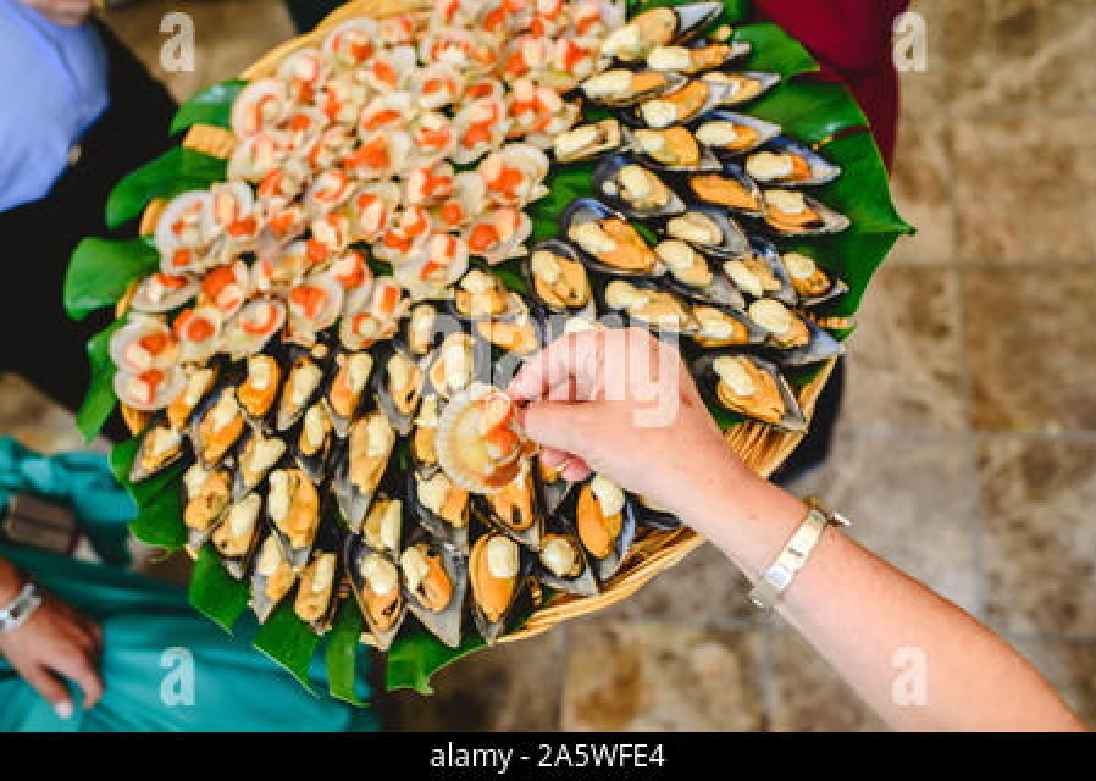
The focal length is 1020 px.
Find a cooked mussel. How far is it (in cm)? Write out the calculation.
Pixel: (362, 464)
Opposite edges: (347, 523), (379, 411)
Span in the image = √((379 − 347)² + (523 − 411)²) = 116 px
True span ≈ 6.5 cm
Depth = focal length × true span / span in the image = 1020 × 6.5 / 116 = 57.2 cm
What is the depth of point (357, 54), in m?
0.652
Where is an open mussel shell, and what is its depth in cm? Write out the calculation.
Pixel: (374, 589)
Opposite edges: (355, 535), (391, 643)
Span in the image = √((391 − 355)² + (643 − 535)²) = 114 px
True span ≈ 6.1 cm
Depth = focal length × true span / span in the image = 1020 × 6.1 / 114 = 54.6 cm
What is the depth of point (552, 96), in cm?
61.9
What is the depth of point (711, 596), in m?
0.824
